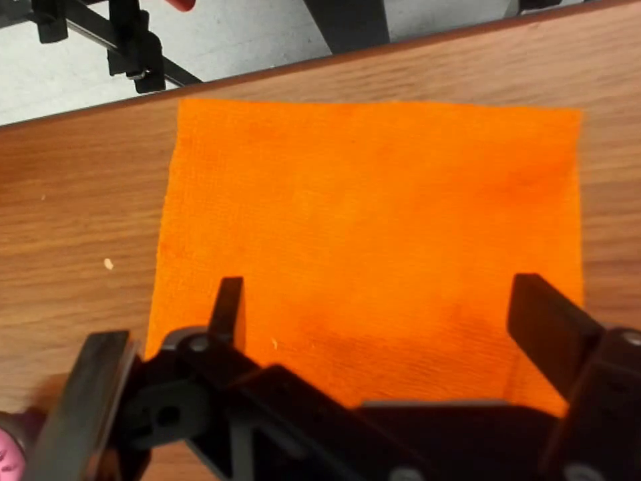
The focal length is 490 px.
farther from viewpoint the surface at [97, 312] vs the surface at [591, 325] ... The surface at [97, 312].
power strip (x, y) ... Not in this picture.
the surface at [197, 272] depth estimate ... 223 millimeters.
